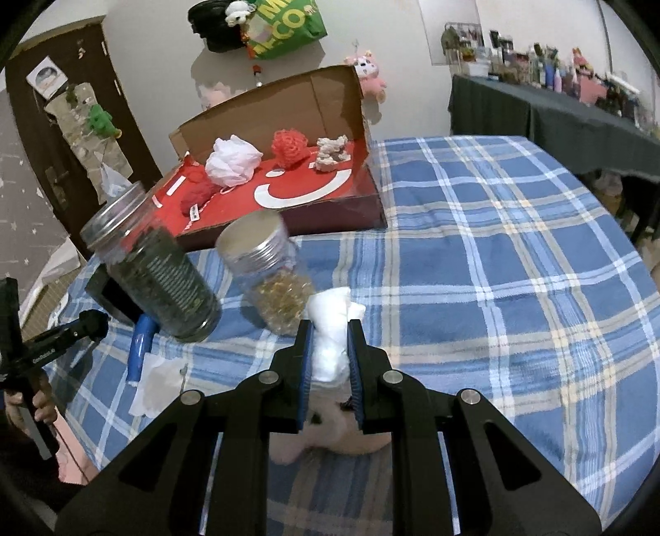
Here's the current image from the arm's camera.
From the camera's viewpoint, the farther of the spot at pixel [157, 370] and the white soft wad at [331, 342] is the spot at pixel [157, 370].
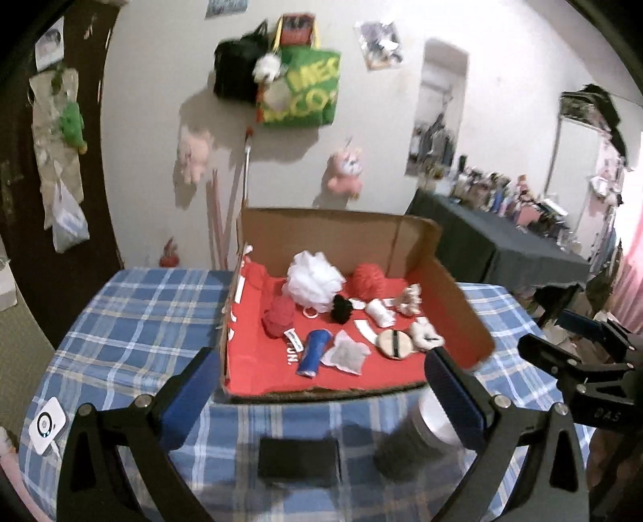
From the camera's viewpoint, the farther of the spot at pixel [462, 419] and the dark can at [418, 438] is the dark can at [418, 438].
